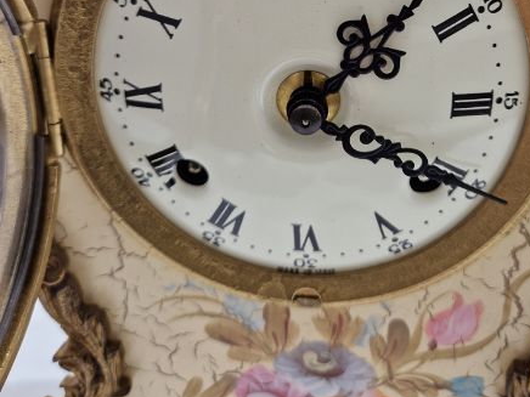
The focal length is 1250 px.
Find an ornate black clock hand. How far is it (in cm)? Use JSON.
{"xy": [394, 154], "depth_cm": 27.4}
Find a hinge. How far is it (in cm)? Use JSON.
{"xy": [45, 81], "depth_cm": 27.8}
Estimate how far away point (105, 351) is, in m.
0.301
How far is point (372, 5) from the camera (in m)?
0.269
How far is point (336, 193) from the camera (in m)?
0.285
